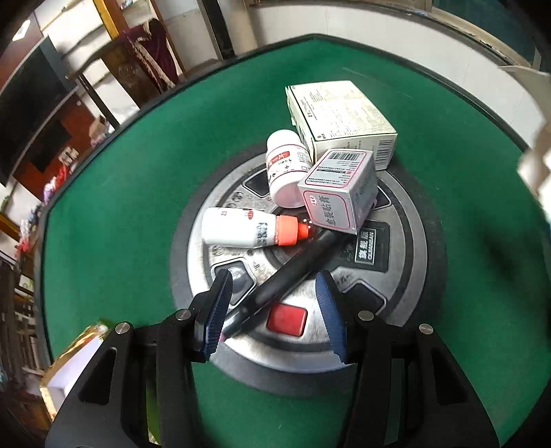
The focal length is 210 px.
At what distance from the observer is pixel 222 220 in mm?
132

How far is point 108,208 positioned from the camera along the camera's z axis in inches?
8.48

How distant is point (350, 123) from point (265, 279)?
128 millimetres

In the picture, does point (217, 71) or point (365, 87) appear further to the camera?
point (217, 71)

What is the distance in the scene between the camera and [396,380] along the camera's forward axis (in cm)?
9.3

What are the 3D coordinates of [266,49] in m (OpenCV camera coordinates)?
(-0.014, -0.395, 0.357)

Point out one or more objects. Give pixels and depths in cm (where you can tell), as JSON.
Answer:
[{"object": "round metal hub", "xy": [396, 276], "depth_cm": 12.5}, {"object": "small silver box", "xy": [339, 191], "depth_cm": 10.5}, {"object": "larger cream box", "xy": [341, 119], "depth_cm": 14.1}, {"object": "gold-edged white tray", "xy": [74, 365]}, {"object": "black pen", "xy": [286, 276], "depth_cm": 12.9}, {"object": "white pill bottle", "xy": [286, 169], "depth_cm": 13.7}]

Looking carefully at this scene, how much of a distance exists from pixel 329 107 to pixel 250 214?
0.355 feet

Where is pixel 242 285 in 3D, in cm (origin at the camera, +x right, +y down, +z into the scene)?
(-2.1, 4.1, 14.2)

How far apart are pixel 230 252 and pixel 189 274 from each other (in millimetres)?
37

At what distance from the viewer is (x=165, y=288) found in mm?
153

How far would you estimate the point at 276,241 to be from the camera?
136mm

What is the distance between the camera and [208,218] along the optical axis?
133 millimetres

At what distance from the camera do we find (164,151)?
23.8 cm

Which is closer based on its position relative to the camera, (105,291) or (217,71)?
(105,291)

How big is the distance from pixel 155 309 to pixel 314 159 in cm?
17.1

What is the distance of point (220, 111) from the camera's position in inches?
9.99

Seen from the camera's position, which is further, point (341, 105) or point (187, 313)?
point (341, 105)
